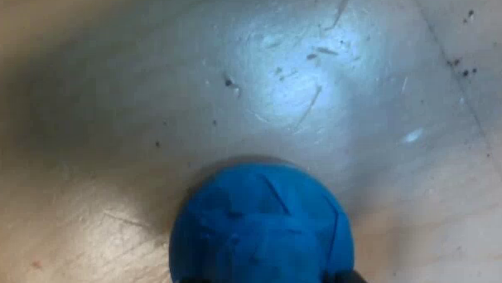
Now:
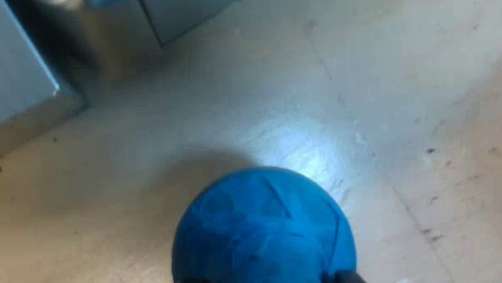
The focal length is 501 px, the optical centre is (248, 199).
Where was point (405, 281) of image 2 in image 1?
[419, 133]
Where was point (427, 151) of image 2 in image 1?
out of view
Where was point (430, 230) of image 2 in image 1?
[461, 58]
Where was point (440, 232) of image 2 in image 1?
[475, 62]
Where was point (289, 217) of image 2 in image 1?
moved
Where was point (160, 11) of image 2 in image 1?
out of view
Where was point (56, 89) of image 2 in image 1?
out of view
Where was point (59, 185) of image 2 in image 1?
out of view
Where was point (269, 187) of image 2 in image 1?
moved
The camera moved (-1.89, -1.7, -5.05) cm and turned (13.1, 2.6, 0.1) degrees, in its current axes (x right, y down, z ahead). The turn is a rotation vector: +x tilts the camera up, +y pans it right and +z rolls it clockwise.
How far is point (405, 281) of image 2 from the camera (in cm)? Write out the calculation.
Same point in image 1: (419, 133)
Lens distortion: small
Corrected for the turn = (419, 133) rotated by (-13.1, -2.6, -0.1) degrees = (393, 248)
Shift in y = 248 - 281 = -33 px
Pixels from centre = 248 - 199 = 49 px
Depth = (focal length · move down - pixels from centre · move ahead) / shift = (501 · (-1.7) - 49 · (-5.05)) / (-33) = (-851.7 - (-247.45)) / (-33) = -604.25 / (-33) = 18.3 cm
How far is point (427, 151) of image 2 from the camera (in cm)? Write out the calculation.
Same point in image 1: out of view, so can't triangulate
Estimated depth ≈ 18.4 cm
